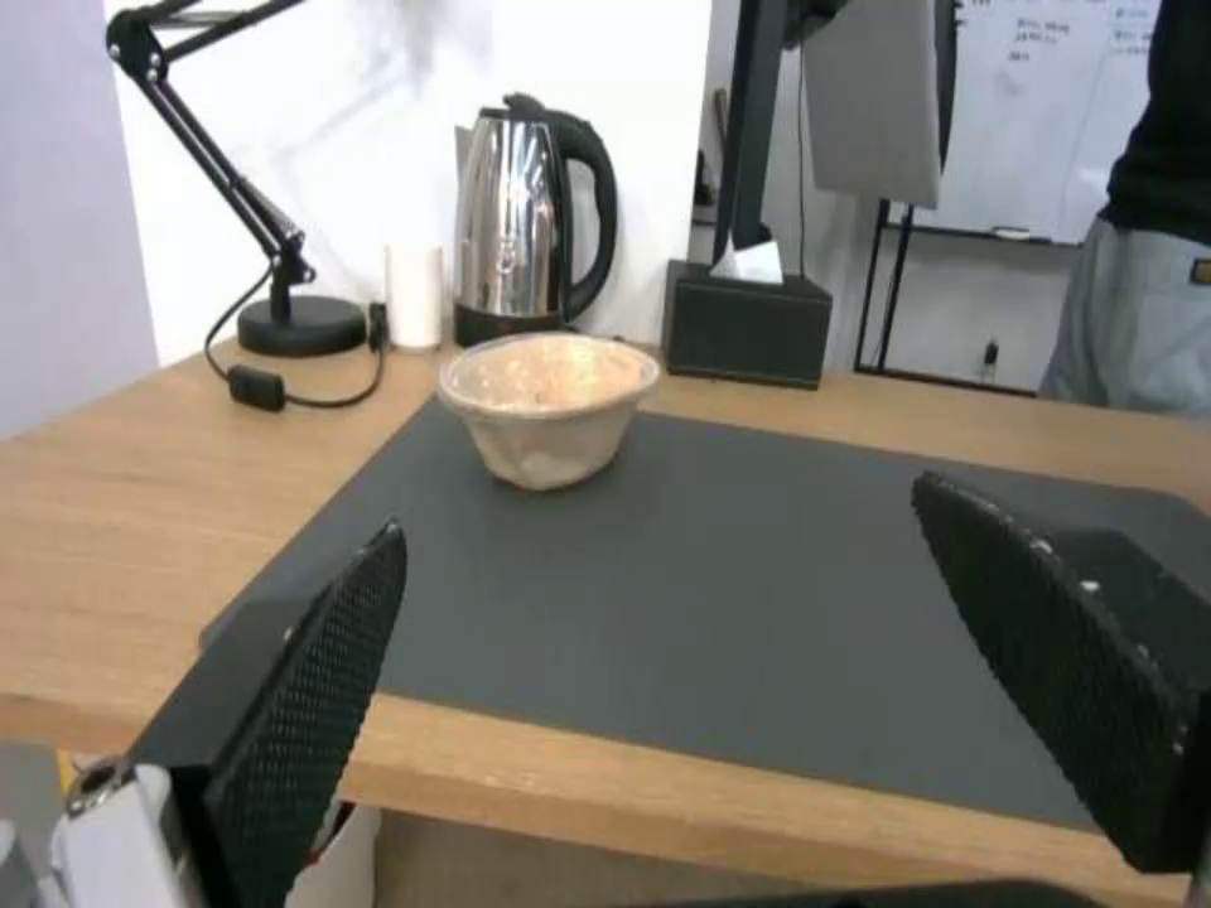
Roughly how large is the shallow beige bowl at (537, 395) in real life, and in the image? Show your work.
Physical size ≈ 14.5 cm
Edge pixels: (463, 353), (619, 442)
Apparent size = √((619 - 463)² + (442 - 353)²) = 180 px
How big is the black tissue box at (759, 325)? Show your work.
Physical size ≈ 20.6 cm
Edge pixels: (663, 315), (826, 333)
Apparent size = √((826 - 663)² + (333 - 315)²) = 164 px
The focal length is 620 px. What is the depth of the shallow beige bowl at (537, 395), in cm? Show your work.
Depth = focal length · physical size / apparent size = 620 · 14.5 / 180 = 49.9 cm
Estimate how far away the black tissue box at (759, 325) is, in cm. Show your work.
Depth = focal length · physical size / apparent size = 620 · 20.6 / 164 = 77.9 cm
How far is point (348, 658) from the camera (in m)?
0.097
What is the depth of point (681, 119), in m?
0.816
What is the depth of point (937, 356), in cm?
287.1
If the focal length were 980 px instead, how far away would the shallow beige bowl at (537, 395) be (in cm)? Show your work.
Depth = focal length · physical size / apparent size = 980 · 14.5 / 180 = 78.9 cm
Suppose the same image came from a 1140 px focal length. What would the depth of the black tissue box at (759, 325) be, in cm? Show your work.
Depth = focal length · physical size / apparent size = 1140 · 20.6 / 164 = 143.2 cm
